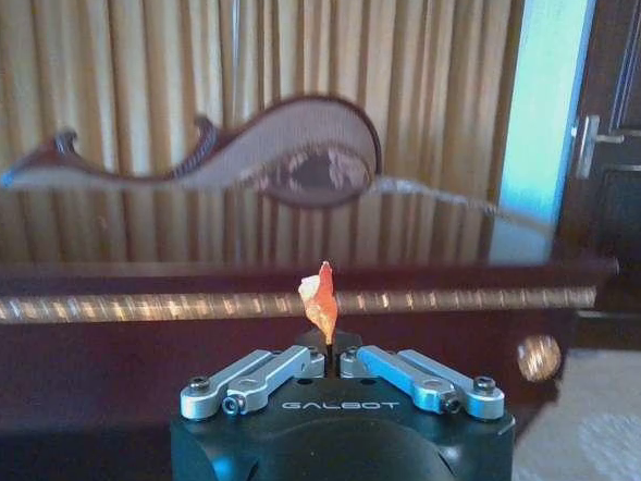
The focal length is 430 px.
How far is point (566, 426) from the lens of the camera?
4.616ft

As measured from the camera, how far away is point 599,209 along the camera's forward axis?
5.822ft

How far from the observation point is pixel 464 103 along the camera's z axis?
256.9cm

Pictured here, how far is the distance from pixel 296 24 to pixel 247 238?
219.1 centimetres

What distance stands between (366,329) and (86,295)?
234 millimetres

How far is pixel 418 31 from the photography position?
7.918 ft

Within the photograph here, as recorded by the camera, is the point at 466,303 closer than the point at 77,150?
Yes

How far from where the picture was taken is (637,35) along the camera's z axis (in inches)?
63.59

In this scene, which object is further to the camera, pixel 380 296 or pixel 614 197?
pixel 614 197

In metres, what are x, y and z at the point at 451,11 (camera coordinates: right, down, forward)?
(0.729, -1.282, 2.392)

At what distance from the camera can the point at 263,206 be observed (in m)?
0.594

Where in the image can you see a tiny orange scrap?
(322, 297)

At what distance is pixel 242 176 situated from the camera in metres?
1.677

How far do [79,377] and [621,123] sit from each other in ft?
6.575

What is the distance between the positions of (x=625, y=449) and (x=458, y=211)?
3.989 ft

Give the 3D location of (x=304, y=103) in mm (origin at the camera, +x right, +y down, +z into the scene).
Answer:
(-72, -600, 1867)

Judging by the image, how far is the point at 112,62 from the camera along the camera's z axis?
7.032ft

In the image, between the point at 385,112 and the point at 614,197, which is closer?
the point at 614,197
